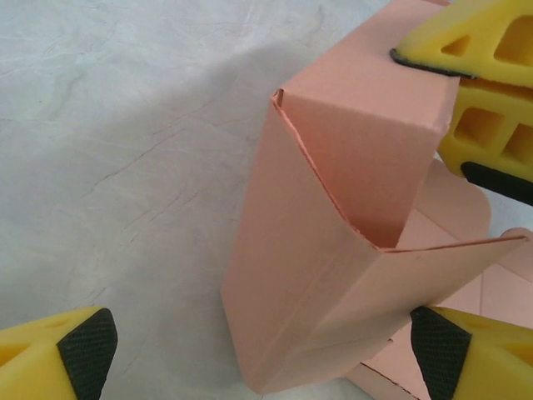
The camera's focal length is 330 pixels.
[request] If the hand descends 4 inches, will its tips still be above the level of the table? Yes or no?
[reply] No.
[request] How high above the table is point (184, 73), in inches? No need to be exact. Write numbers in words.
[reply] Zero inches.
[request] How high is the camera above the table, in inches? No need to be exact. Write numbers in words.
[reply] Six inches.
